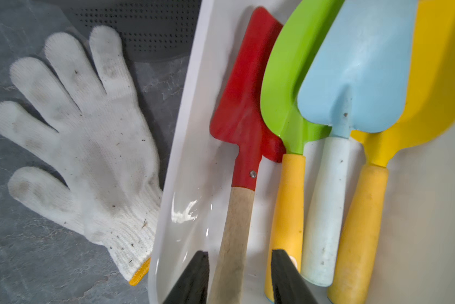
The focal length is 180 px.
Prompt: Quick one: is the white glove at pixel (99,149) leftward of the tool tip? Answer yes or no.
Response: Yes.

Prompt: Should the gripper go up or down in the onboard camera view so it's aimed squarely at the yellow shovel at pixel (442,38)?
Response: Up.

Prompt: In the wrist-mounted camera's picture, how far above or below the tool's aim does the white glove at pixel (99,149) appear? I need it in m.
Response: Up: 0.023 m.

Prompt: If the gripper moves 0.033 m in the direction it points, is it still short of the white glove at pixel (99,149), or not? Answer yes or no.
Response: Yes.

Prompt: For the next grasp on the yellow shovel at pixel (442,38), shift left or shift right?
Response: Right.

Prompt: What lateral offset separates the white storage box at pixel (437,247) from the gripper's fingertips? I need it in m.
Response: Right: 0.108 m.

